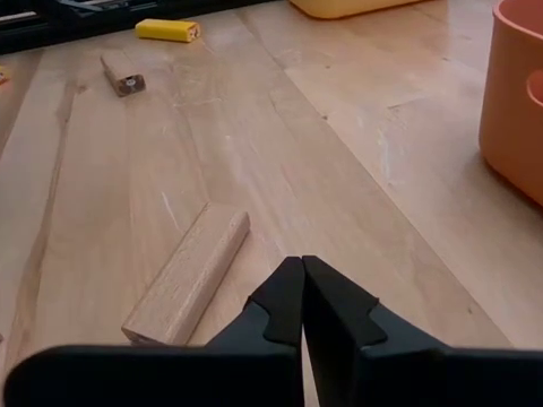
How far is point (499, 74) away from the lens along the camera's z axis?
0.173 metres

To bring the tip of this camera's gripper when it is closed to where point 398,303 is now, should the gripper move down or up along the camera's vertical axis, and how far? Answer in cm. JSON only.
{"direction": "down", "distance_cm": 2.4}

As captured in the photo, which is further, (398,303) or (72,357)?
(398,303)

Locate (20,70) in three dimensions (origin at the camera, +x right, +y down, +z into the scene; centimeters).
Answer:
(-27.4, -14.5, 39.5)

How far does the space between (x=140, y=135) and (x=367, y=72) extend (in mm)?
193

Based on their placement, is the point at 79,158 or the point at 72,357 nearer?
the point at 72,357

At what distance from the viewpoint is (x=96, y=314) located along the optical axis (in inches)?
6.49

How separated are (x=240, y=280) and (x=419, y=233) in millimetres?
91

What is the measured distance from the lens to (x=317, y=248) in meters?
0.181

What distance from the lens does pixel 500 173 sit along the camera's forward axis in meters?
0.200

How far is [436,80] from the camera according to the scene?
29.0cm

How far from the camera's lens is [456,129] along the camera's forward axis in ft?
0.789

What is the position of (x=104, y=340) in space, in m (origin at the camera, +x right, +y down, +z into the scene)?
(-0.072, 0.059, 0.155)

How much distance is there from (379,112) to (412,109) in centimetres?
2.4

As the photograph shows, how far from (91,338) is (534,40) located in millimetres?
223

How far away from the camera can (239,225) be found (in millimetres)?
181

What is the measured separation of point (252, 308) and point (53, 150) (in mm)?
262

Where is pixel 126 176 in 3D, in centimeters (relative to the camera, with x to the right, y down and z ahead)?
(-9.5, -1.7, 23.7)

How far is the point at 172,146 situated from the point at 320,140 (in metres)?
0.104

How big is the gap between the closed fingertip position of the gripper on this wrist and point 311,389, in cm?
5.5

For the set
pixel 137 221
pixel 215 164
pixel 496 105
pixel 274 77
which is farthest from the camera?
pixel 274 77

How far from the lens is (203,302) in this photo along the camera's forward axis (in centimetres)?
15.9

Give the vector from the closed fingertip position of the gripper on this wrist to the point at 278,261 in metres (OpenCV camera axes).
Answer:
(-0.006, 0.009, 0.068)

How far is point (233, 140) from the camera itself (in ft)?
0.839

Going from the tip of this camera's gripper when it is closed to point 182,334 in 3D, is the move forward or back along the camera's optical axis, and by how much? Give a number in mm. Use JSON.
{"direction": "forward", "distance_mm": 38}

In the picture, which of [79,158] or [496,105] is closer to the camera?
[496,105]

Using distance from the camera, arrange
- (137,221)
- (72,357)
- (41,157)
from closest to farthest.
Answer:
(72,357) < (137,221) < (41,157)
